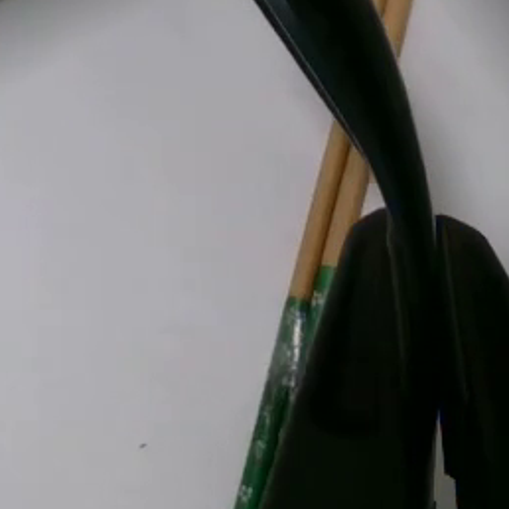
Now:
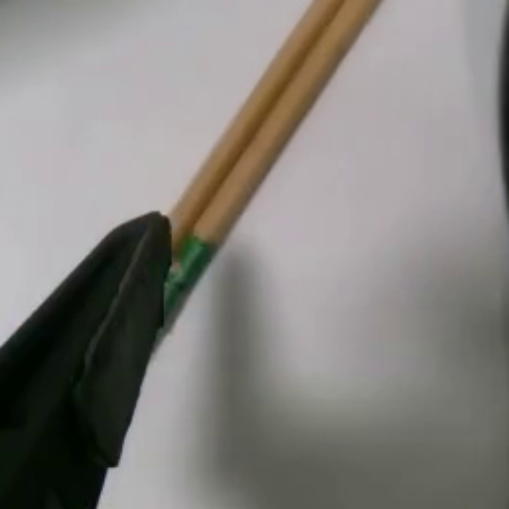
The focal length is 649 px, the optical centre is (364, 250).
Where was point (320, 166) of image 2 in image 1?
[259, 176]
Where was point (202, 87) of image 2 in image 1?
[153, 105]
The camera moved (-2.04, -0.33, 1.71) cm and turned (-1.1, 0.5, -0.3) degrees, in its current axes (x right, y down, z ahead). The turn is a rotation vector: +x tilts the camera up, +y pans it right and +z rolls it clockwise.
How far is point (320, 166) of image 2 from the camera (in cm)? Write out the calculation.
In image 1: (259, 176)
Lens distortion: small
Corrected for the turn = (259, 176) rotated by (1.1, -0.5, 0.3) degrees = (253, 163)
Disparity in x = 253 - 320 = -67 px
Pixels from centre = 253 - 364 = -111 px
Depth = (focal length × move right - pixels from centre × move ahead) / disparity = (649 × (-2.04) - (-111) × 1.71) / (-67) = (-1323.96 - (-189.81)) / (-67) = -1134.15 / (-67) = 16.9 cm
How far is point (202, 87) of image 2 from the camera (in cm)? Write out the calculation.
In image 1: (153, 105)
Lens distortion: small
Corrected for the turn = (153, 105) rotated by (1.1, -0.5, 0.3) degrees = (147, 90)
Disparity in x = 147 - 202 = -55 px
Pixels from centre = 147 - 364 = -217 px
Depth = (focal length × move right - pixels from centre × move ahead) / disparity = (649 × (-2.04) - (-217) × 1.71) / (-55) = (-1323.96 - (-371.07)) / (-55) = -952.89 / (-55) = 17.3 cm
